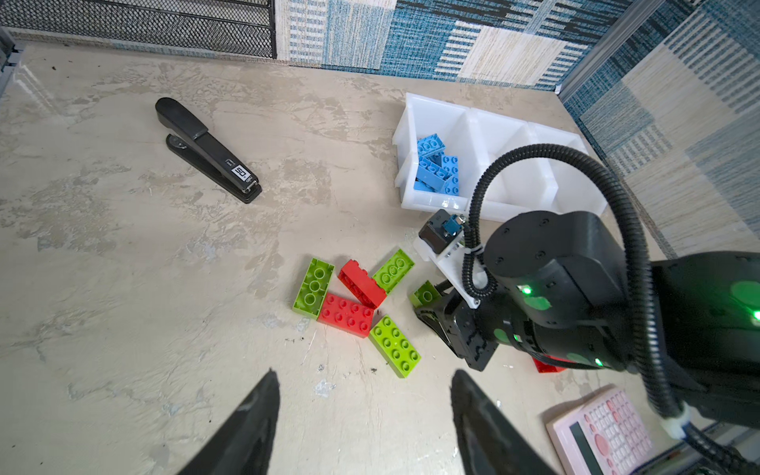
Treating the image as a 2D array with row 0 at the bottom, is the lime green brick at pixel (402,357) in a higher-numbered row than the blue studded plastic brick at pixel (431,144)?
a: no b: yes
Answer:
a: no
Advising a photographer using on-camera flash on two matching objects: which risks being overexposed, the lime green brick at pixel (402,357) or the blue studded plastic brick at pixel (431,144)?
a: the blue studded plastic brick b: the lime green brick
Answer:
b: the lime green brick
